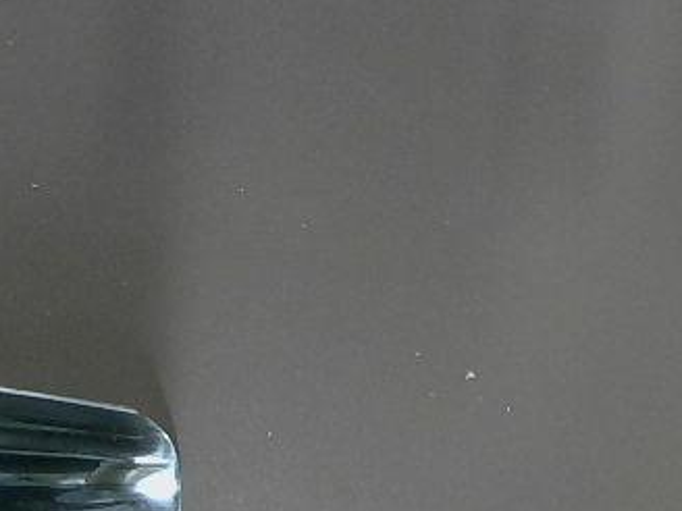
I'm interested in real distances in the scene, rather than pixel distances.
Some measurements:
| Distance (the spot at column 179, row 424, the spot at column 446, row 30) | 163 millimeters |
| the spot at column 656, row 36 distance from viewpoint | 334 millimeters |
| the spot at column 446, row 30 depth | 328 millimeters |
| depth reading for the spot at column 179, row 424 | 328 millimeters |
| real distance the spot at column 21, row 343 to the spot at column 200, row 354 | 61 millimeters |
